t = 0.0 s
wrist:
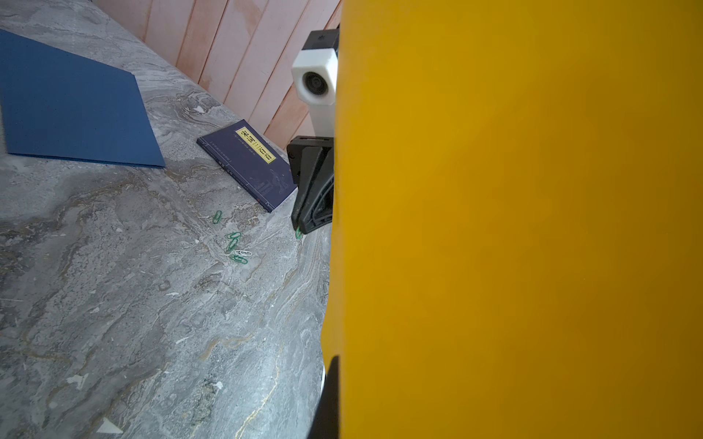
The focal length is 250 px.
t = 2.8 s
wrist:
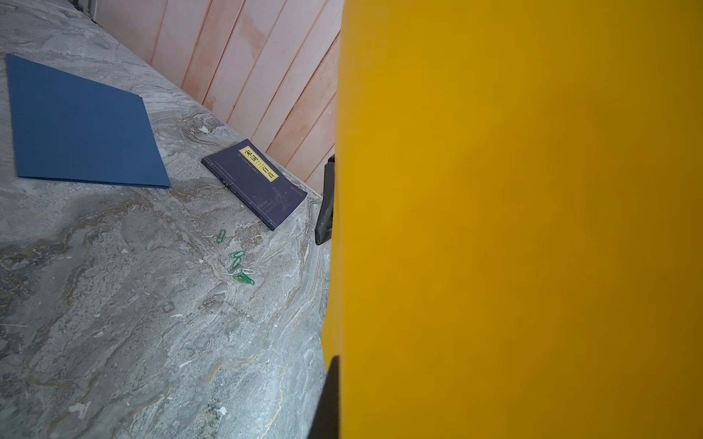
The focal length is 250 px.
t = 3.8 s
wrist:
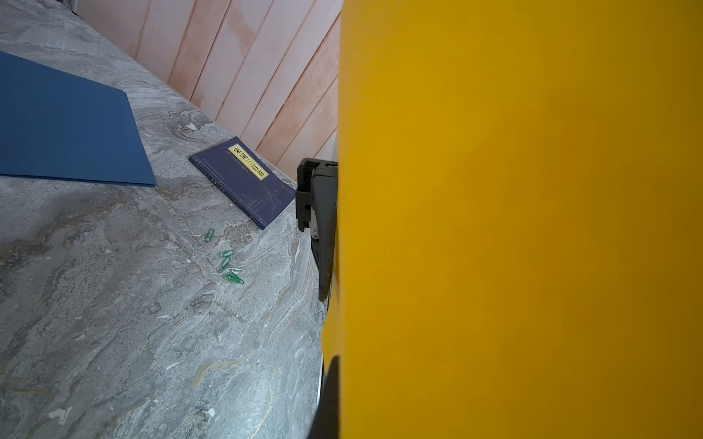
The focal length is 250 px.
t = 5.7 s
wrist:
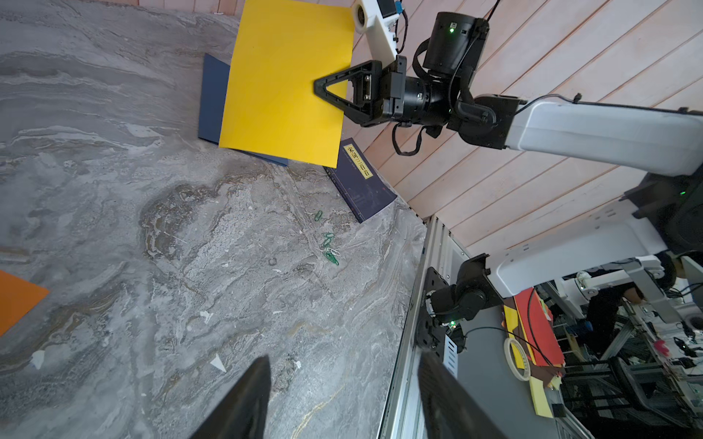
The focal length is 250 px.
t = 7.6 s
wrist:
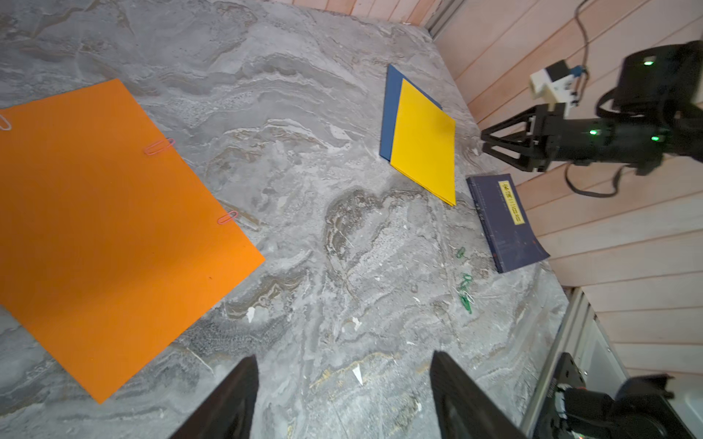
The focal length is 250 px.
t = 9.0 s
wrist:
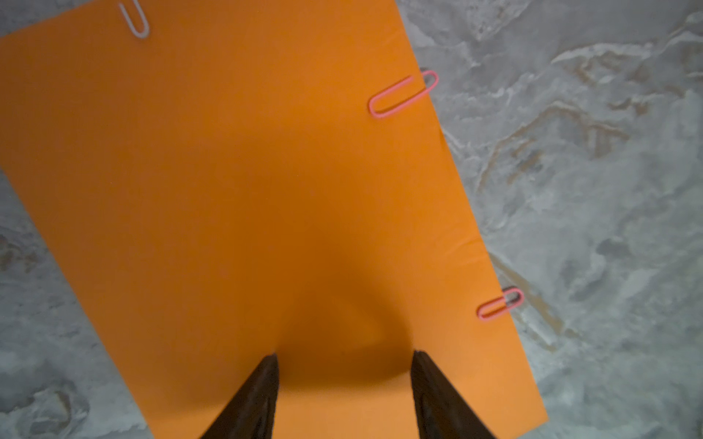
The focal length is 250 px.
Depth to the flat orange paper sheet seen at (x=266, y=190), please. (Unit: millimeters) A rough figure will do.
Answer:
roughly 92 millimeters
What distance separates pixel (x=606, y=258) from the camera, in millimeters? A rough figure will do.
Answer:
roughly 102 millimeters
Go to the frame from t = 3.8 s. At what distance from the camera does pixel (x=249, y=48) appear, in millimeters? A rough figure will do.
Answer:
roughly 550 millimeters
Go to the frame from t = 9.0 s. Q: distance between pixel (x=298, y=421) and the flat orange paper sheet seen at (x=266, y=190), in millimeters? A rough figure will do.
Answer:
roughly 86 millimeters
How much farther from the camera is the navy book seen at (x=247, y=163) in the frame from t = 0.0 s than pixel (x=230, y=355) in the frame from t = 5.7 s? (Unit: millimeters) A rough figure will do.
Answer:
230 millimeters
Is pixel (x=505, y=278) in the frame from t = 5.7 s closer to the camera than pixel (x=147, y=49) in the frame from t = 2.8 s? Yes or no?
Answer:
yes
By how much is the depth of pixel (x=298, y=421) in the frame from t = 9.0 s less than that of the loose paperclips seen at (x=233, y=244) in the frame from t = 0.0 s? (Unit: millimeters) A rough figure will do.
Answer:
295 millimeters
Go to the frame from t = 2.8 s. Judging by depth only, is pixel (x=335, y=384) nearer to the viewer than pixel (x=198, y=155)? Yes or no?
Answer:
yes
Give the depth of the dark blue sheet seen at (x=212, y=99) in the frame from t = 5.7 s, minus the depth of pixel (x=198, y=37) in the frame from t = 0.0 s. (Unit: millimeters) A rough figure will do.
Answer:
-130 millimeters
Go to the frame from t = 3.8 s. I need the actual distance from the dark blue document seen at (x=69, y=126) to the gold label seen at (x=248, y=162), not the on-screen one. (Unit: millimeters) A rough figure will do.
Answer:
roughly 258 millimeters
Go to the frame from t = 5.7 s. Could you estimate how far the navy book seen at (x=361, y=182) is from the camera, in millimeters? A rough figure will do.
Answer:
roughly 554 millimeters
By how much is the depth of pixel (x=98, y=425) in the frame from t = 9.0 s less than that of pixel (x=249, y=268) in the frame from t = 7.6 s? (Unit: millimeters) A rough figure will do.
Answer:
150 millimeters
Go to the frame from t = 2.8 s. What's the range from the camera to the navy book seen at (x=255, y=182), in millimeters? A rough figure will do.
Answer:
roughly 511 millimeters
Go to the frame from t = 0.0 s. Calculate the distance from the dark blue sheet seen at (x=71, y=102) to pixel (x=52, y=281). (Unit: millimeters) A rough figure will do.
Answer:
roughly 256 millimeters
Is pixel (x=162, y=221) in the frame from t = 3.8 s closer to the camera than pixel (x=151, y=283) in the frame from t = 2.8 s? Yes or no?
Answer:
no
